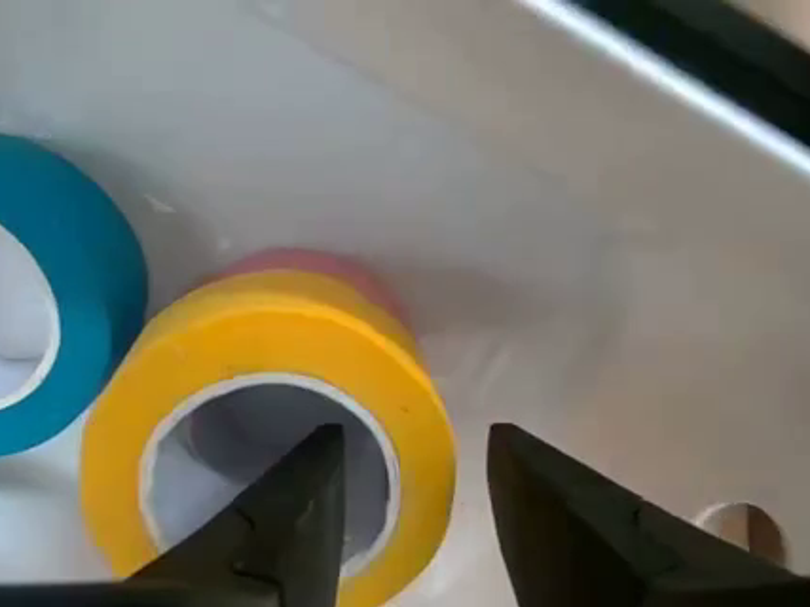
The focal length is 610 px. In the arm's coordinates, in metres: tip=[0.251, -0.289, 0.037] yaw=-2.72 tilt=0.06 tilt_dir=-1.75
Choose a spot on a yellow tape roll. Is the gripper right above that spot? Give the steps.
Yellow tape roll: pixel (272, 348)
Going straight down, the gripper lands at: (423, 446)
Offset right in the image ≈ -0.024 m
Offset up in the image ≈ 0.023 m
Image right, in the arm's axes = (cos(yaw), sin(yaw)) = (cos(-2.72), sin(-2.72)) = (-0.912, -0.409)
Image up, in the arm's axes = (-sin(yaw), cos(yaw)) = (0.409, -0.912)
Move = offset right · image right + offset up · image up = -0.024 · (-0.912, -0.409) + 0.023 · (0.409, -0.912) = (0.031, -0.011) m
Goal = tip + move = (0.251, -0.289) + (0.031, -0.011) = (0.282, -0.300) m
Distance to move = √(0.031² + (-0.011)²) = 0.033 m
Lined up (within 0.02 m)? 0.033 ≥ 0.02, so no
